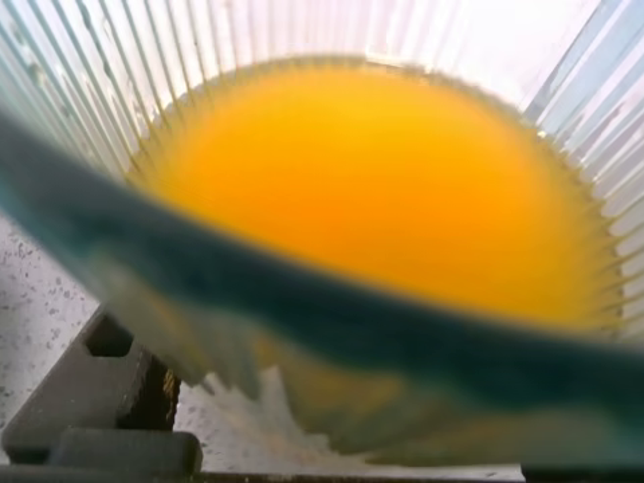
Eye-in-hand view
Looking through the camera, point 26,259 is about 8 inches away.
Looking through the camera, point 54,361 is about 8 inches away.
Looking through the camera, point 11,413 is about 7 inches away.
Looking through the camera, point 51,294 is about 8 inches away.
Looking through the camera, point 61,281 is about 8 inches away.
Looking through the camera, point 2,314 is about 8 inches away.
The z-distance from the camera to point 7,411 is 7 inches.
